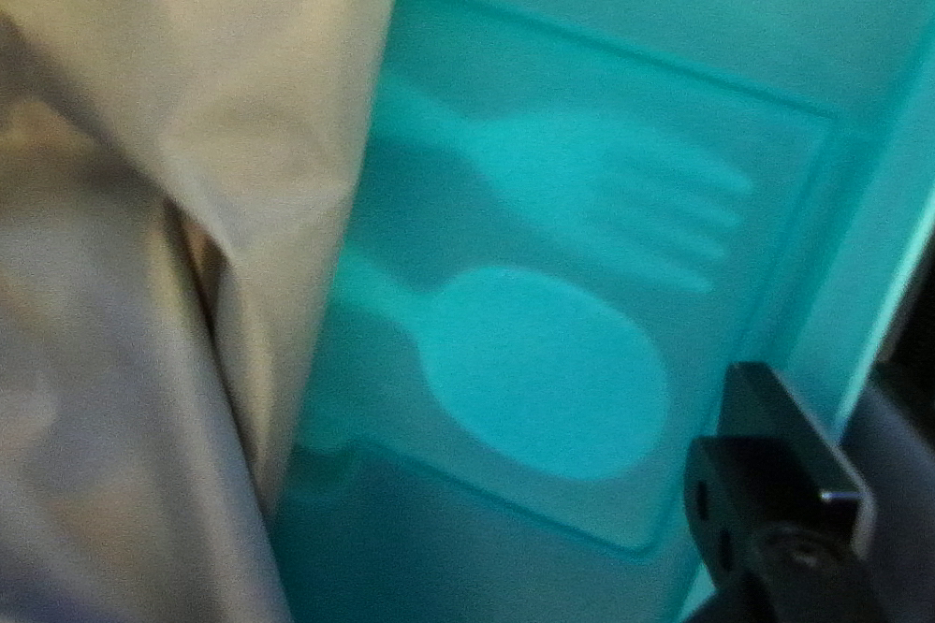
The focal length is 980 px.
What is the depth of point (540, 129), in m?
0.18
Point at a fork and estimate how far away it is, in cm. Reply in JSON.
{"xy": [616, 188], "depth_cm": 17.7}
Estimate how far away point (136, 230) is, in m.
0.20
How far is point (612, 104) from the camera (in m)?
0.18
